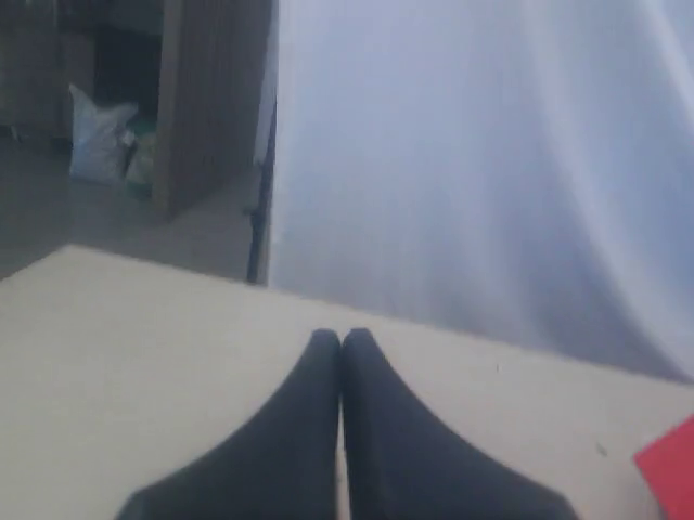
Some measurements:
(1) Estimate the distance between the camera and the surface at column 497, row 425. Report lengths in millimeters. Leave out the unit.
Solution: 541
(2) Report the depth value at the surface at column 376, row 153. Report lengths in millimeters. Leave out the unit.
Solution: 1001
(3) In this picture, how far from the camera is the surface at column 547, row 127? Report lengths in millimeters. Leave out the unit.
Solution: 995
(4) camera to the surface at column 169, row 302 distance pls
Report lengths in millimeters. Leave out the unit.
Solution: 626
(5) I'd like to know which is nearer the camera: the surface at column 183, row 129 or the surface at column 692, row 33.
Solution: surface at column 692, row 33
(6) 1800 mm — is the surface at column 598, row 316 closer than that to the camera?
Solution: yes
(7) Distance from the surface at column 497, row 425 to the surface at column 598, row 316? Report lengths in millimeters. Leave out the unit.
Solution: 645
